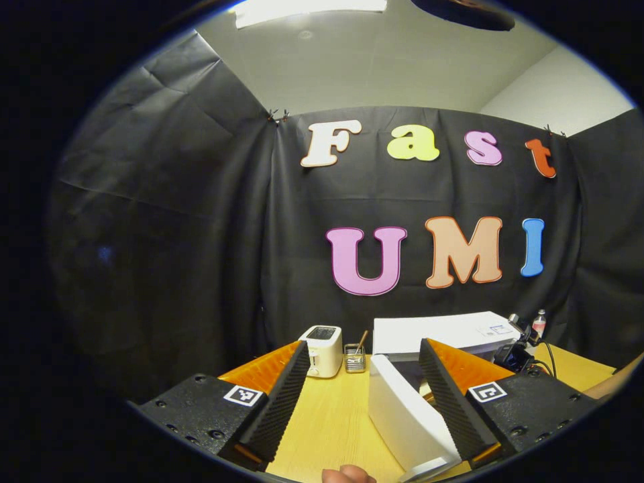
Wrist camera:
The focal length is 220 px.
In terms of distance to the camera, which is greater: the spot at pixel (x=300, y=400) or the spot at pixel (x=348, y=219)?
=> the spot at pixel (x=348, y=219)
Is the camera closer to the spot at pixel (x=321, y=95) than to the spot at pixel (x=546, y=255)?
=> no
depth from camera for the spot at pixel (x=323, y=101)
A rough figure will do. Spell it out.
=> sixty-seven inches
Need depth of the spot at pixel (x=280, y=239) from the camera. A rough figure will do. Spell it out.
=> thirty-five inches
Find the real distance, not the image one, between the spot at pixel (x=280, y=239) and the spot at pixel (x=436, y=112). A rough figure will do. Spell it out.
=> thirty-nine inches
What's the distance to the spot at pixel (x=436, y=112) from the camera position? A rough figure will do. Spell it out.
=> thirty inches
